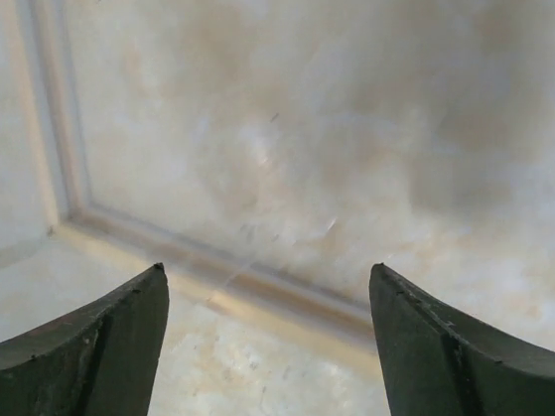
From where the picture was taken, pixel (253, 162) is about 19.5 cm away.
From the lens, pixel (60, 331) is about 8.6 cm away.
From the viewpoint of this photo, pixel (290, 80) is 17.0 cm away.
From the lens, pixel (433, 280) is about 17.8 cm away.
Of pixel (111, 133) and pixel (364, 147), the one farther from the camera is pixel (111, 133).
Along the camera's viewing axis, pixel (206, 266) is 22.4 cm out.
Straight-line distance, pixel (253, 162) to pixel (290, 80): 4.1 cm.
